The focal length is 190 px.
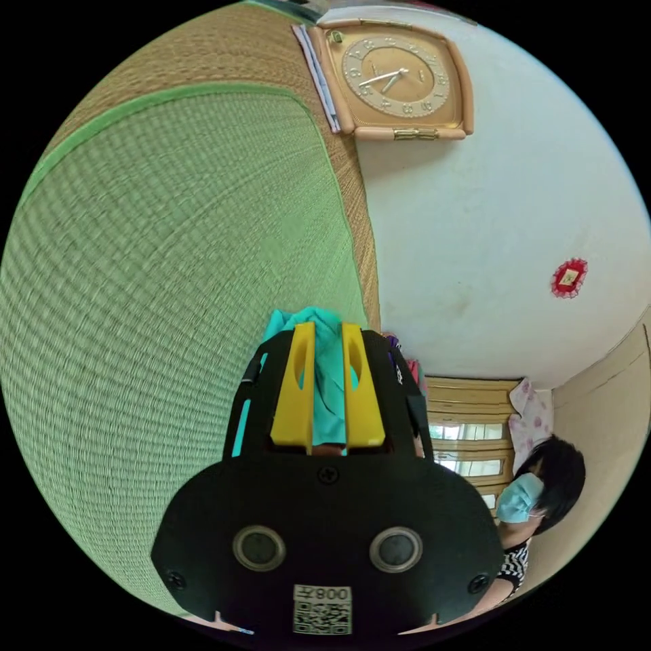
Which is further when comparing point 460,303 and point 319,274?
point 460,303

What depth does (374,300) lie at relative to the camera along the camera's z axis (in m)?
0.941

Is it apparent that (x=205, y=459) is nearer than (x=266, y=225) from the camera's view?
Yes

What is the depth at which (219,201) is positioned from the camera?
0.121 metres

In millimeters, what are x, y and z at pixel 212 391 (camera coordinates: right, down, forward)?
(-99, 52, 141)

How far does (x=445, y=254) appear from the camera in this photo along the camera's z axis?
71.1 centimetres

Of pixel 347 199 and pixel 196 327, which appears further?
pixel 347 199

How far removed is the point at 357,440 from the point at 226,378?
140mm

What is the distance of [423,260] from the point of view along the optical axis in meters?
0.787

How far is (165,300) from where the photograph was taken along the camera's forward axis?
98 millimetres

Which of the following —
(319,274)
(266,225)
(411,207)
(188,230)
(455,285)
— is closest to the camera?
(188,230)

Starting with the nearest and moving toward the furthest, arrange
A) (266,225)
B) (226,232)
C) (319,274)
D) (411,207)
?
(226,232), (266,225), (319,274), (411,207)

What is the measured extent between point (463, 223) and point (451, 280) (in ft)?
1.072

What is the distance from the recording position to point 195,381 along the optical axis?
0.409ft

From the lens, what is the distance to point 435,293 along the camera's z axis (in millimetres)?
939

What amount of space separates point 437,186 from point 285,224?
2.051 feet

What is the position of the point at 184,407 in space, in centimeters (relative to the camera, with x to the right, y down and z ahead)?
(-11.0, 5.8, 11.4)

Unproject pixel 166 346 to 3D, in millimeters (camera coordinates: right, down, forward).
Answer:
(-111, 11, 101)

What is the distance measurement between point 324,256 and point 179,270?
10.33 inches

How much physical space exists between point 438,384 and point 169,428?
2.357 m

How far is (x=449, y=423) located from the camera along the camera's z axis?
65.08 inches

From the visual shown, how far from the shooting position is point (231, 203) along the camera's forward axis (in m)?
0.133

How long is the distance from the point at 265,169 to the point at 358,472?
0.260m
